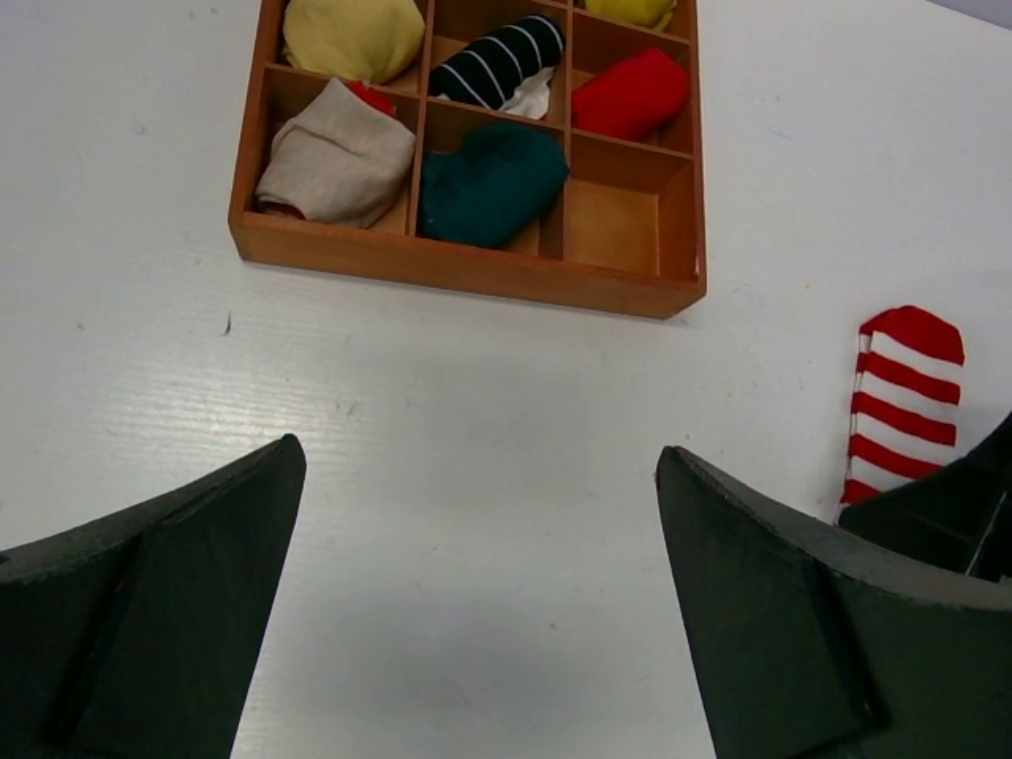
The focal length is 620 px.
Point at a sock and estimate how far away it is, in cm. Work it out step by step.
Location: (626, 101)
Opposite edges: (611, 69), (651, 132)
Span in pixels = √((651 - 611)² + (132 - 69)²) = 75 px
Actual span ≈ 4.5 cm
Depth = focal length · actual span / span in pixels = 620 · 4.5 / 75 = 37.2 cm
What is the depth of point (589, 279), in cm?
34.6
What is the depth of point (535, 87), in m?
0.387
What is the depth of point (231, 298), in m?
0.334
